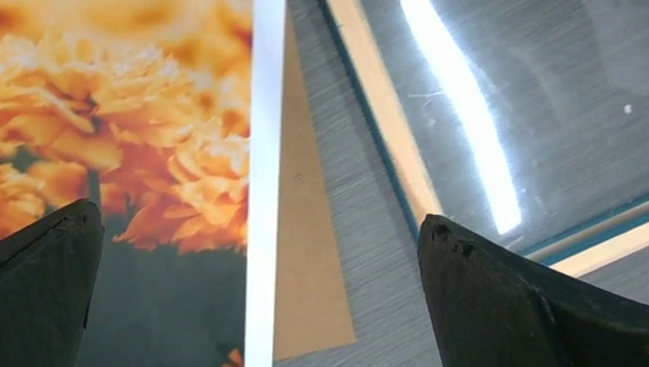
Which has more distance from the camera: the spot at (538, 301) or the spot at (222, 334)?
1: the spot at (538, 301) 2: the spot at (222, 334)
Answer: 2
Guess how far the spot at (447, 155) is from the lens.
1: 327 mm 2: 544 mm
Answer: 1
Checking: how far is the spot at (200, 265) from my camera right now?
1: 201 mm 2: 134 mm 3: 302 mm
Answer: 3
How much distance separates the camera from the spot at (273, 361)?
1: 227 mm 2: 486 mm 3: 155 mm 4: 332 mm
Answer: 4
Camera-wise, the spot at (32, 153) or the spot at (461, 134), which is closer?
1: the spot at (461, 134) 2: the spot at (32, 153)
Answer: 2
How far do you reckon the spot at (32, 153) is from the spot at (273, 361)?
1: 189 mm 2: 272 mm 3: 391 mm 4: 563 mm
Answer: 1
